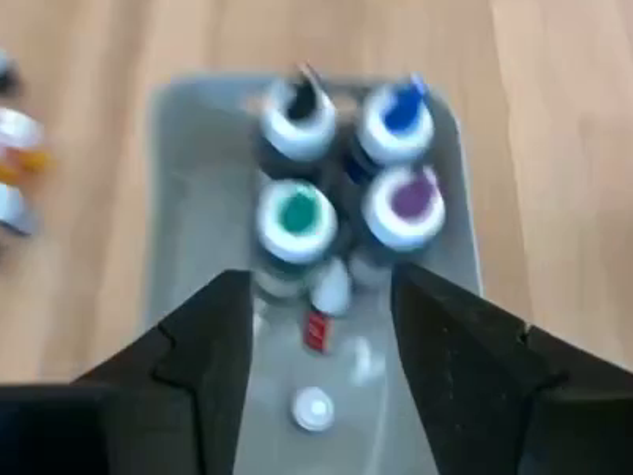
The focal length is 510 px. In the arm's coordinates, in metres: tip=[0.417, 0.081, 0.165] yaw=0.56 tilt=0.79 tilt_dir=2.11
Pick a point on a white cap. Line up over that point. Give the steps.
White cap: at (311, 403)
Where the gripper would land: (288, 364)
Error right in the picture: about 0.008 m
Error up in the picture: about -0.021 m
Picture right, in the arm's axes = (cos(yaw), sin(yaw)) = (cos(0.56), sin(0.56)) = (0.847, 0.531)
Picture up, in the arm's axes = (-sin(yaw), cos(yaw)) = (-0.531, 0.847)
Move = error right * picture right + error up * picture up = 0.008 * (0.847, 0.531) + (-0.021) * (-0.531, 0.847) = (0.018, -0.014) m
New position = tip + move = (0.417, 0.081) + (0.018, -0.014) = (0.435, 0.067) m
Distance to move = sqrt(0.018^2 + (-0.014)^2) = 0.023 m
Lined up before moving (within 0.02 m)? 0.023 >= 0.02, so no
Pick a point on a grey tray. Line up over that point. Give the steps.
Grey tray: at (206, 104)
Where the gripper would land: (288, 364)
Error right in the picture: about -0.040 m
Error up in the picture: about 0.107 m
Picture right, in the arm's axes = (cos(yaw), sin(yaw)) = (cos(0.56), sin(0.56)) = (0.847, 0.531)
Picture up, in the arm's axes = (-sin(yaw), cos(yaw)) = (-0.531, 0.847)
Move = error right * picture right + error up * picture up = -0.040 * (0.847, 0.531) + 0.107 * (-0.531, 0.847) = (-0.091, 0.069) m
New position = tip + move = (0.417, 0.081) + (-0.091, 0.069) = (0.326, 0.150) m
Distance to move = sqrt((-0.091)^2 + 0.069^2) = 0.114 m
Lined up before moving (within 0.02 m)? 0.114 >= 0.02, so no
